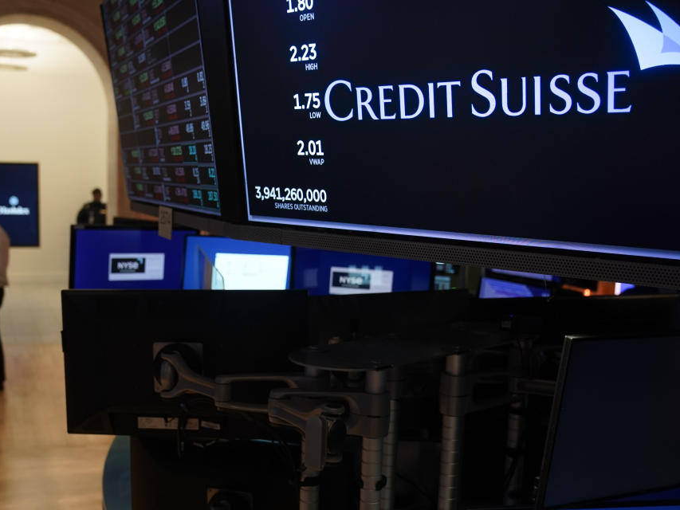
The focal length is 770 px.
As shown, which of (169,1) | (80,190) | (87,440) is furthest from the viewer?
(80,190)

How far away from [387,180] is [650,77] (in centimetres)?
64

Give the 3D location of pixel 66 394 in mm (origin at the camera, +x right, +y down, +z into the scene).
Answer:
(-642, 329, 1806)

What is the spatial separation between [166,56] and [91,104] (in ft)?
36.8

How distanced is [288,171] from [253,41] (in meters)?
0.36

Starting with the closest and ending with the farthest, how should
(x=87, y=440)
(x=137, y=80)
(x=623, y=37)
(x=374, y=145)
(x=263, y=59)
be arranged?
(x=623, y=37), (x=374, y=145), (x=263, y=59), (x=137, y=80), (x=87, y=440)

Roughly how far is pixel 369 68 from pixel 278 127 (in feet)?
1.29

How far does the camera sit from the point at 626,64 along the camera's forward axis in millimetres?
1222

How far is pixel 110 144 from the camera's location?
8.30 metres

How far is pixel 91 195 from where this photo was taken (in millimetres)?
13344

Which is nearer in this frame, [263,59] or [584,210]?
[584,210]

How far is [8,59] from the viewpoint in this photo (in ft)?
39.1

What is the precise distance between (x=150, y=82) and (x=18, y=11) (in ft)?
16.7

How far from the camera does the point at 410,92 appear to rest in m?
1.61

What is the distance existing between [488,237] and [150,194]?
2.11 m

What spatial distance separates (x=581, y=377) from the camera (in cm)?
146

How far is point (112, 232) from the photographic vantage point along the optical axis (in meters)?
3.88

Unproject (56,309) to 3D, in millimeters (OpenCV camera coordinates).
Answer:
(-3654, 705, 9924)

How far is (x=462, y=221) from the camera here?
1.53 m

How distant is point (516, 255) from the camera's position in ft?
4.72

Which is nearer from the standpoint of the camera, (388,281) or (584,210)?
(584,210)

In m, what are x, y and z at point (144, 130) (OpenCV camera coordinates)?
(-0.80, -0.51, 3.15)

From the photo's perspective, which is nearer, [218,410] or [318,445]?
[318,445]
